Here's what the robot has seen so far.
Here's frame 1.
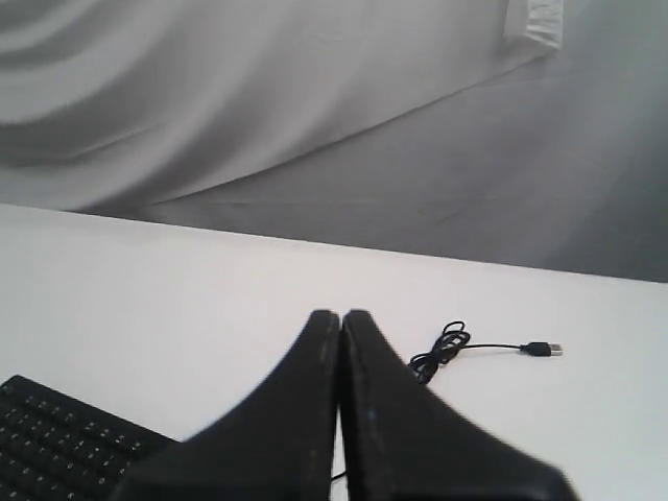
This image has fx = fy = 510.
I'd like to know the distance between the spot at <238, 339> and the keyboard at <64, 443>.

A straight line from the spot at <238, 339> to the keyboard at <64, 443> would be 194 mm long.

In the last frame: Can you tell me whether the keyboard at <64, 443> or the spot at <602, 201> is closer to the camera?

Between the keyboard at <64, 443> and the spot at <602, 201>, the one closer to the camera is the keyboard at <64, 443>.

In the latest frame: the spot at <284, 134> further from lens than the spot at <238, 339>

Yes.

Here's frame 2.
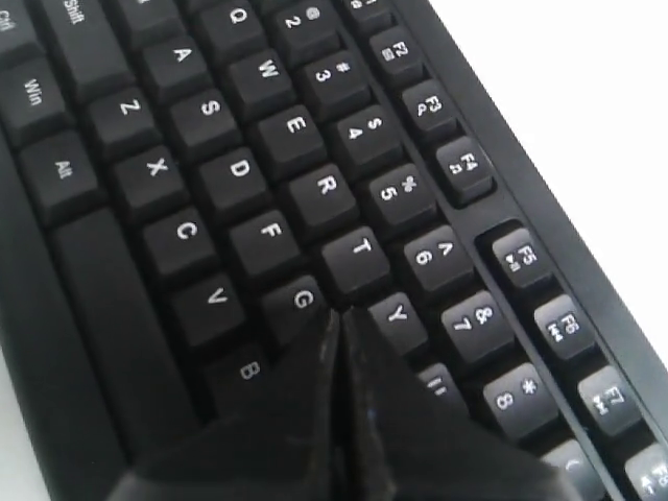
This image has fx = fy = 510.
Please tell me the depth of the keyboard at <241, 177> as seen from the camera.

The keyboard at <241, 177> appears at a camera distance of 133 mm.

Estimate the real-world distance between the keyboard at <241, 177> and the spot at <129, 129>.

The spot at <129, 129> lies at a distance from the keyboard at <241, 177> of about 32 mm.

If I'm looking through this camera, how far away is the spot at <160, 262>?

The spot at <160, 262> lies at roughly 126 mm from the camera.

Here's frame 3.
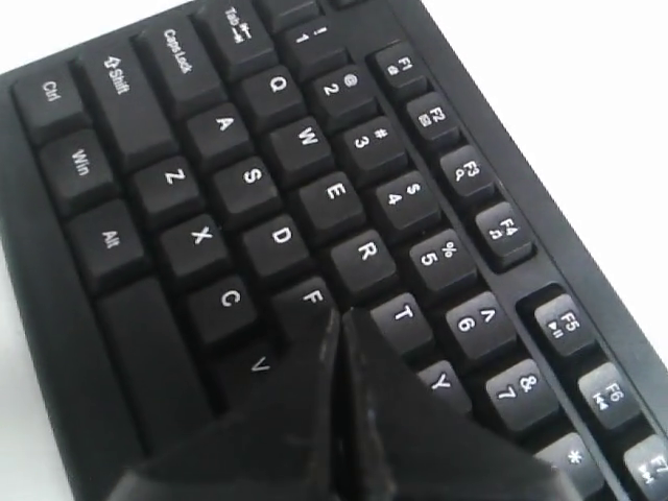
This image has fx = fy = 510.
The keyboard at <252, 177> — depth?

Along the camera's viewing axis, the keyboard at <252, 177> is 141 mm out.

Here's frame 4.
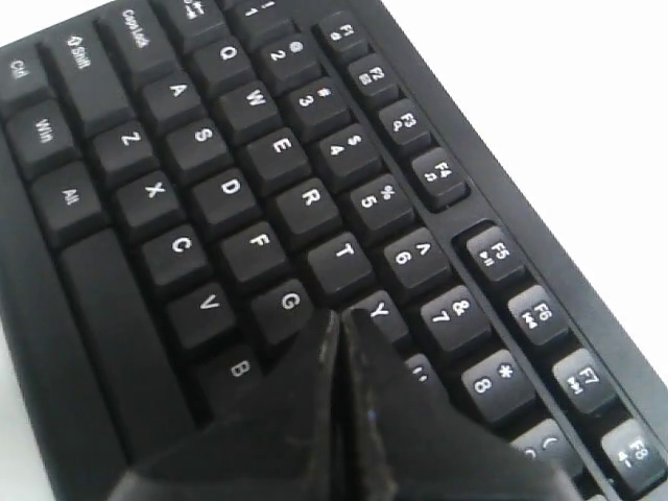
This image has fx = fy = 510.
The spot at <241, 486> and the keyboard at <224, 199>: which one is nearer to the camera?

Out of the spot at <241, 486> and the keyboard at <224, 199>, closest to the camera is the spot at <241, 486>.

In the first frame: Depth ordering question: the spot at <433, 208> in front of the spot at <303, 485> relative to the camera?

No.

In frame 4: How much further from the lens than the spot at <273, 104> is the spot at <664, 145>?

The difference in camera distance, the spot at <664, 145> minus the spot at <273, 104>, is 25 mm.

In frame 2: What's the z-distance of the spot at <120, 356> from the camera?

The spot at <120, 356> appears at a camera distance of 120 mm.

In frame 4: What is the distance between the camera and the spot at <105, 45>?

The camera depth at the spot at <105, 45> is 166 mm.

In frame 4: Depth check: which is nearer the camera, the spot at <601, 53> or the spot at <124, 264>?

Between the spot at <601, 53> and the spot at <124, 264>, the one that comes first in depth is the spot at <124, 264>.

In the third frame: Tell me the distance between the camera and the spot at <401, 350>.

The spot at <401, 350> is at a depth of 128 mm.

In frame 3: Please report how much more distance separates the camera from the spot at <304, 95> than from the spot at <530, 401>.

Compared with the spot at <530, 401>, the spot at <304, 95> is farther from the lens by 26 mm.

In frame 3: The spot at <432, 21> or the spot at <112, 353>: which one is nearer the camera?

Of the spot at <432, 21> and the spot at <112, 353>, the one in front from the camera's view is the spot at <112, 353>.

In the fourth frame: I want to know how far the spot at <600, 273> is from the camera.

The z-distance from the camera to the spot at <600, 273> is 163 mm.

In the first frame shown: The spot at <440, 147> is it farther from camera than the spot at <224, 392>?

Yes.

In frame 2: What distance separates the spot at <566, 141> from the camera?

The estimated depth of the spot at <566, 141> from the camera is 168 mm.

